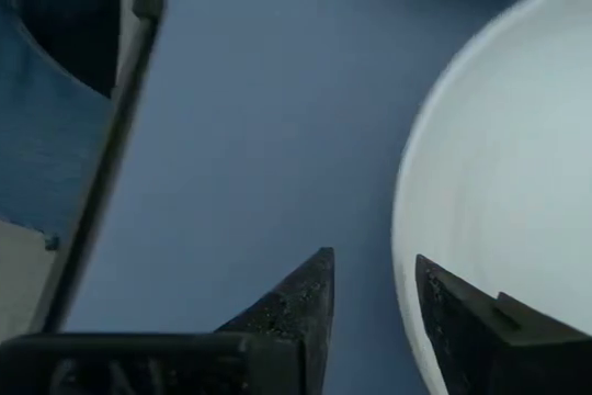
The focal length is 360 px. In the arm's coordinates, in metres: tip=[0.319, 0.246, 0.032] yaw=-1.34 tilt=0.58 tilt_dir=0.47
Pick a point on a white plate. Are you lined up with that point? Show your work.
White plate: at (539, 195)
Where the gripper would land: (375, 263)
Error right in the picture ≈ 0.065 m
Error up in the picture ≈ 0.026 m
Picture right, in the arm's axes = (cos(yaw), sin(yaw)) = (cos(-1.34), sin(-1.34)) = (0.229, -0.973)
Picture up, in the arm's axes = (-sin(yaw), cos(yaw)) = (0.973, 0.229)
Move = error right · picture right + error up · picture up = 0.065 · (0.229, -0.973) + 0.026 · (0.973, 0.229) = (0.040, -0.057) m
New position = tip + move = (0.319, 0.246) + (0.040, -0.057) = (0.359, 0.189) m
Distance to move = √(0.040² + (-0.057)²) = 0.070 m
Lined up (within 0.02 m)? 0.070 ≥ 0.02, so no
